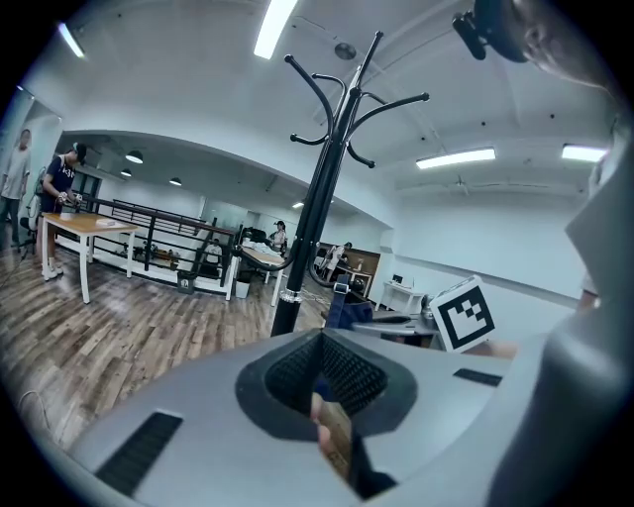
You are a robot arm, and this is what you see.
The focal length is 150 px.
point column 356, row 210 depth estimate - 3103 millimeters.
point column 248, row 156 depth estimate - 1968 millimeters.
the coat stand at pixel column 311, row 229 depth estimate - 299 millimeters.
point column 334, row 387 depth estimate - 80 millimeters.
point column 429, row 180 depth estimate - 2653 millimeters.
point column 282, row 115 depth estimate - 1987 millimeters.
